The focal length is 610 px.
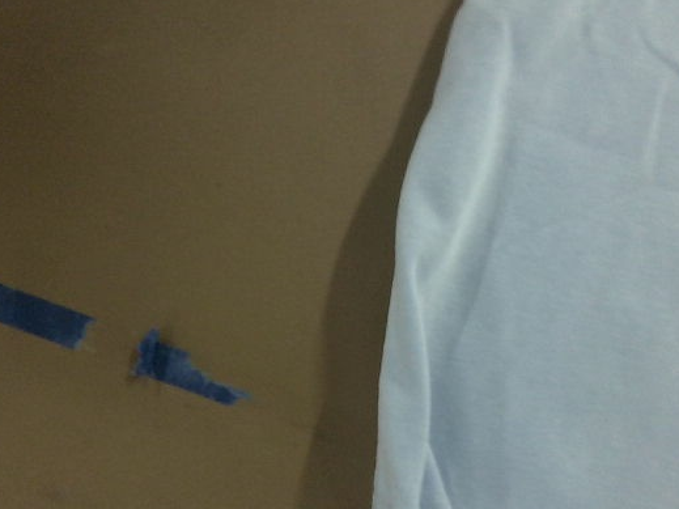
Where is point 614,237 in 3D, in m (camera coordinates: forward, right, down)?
(0.182, 0.083, -0.005)

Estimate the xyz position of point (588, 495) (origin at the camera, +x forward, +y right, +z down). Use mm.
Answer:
(177, 74, 72)

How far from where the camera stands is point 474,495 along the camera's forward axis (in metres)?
0.17

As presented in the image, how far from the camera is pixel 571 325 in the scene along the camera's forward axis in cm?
18.0

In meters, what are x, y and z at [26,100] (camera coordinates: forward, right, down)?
(0.177, -0.089, -0.044)

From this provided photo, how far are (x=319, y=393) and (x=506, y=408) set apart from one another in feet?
0.18

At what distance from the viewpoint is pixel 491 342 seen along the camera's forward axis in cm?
17.8

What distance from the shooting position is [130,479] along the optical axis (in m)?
0.17

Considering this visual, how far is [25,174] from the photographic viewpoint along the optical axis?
0.575 feet

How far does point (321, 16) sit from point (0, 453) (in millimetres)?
154

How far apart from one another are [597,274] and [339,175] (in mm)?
83

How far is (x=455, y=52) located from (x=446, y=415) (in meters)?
0.11

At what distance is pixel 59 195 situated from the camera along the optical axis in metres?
0.17

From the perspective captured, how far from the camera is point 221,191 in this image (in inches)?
7.00

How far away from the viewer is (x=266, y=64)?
0.18m

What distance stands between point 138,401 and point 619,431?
14.2 centimetres

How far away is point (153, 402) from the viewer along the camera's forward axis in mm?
173

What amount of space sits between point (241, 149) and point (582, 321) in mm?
113
